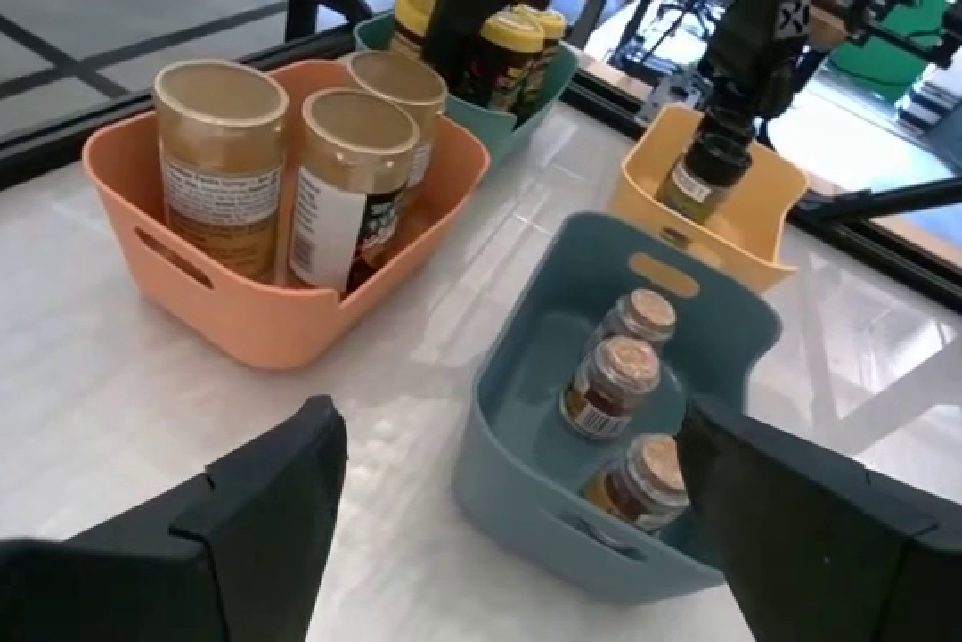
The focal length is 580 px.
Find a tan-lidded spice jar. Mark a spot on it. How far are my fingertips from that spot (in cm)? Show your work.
Where the fingertips would meet: at (511, 427), depth ≈ 11.0 cm
Tan-lidded spice jar: at (640, 318), depth ≈ 33.2 cm
Ahead = object depth - fingertip depth = 33.2 - 11.0 = 22.2 cm
Right of the fingertips ≈ 9.5 cm
Down from the fingertips ≈ -2.4 cm
Total distance = sqrt(ahead^2 + right^2 + down^2) = sqrt(22.2^2 + 9.5^2 + (-2.4)^2) = 24.3 cm
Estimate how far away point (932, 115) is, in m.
3.915
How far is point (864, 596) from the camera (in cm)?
6.4
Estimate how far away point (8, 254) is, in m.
0.309
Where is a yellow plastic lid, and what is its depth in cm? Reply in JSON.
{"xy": [513, 32], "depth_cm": 43.8}
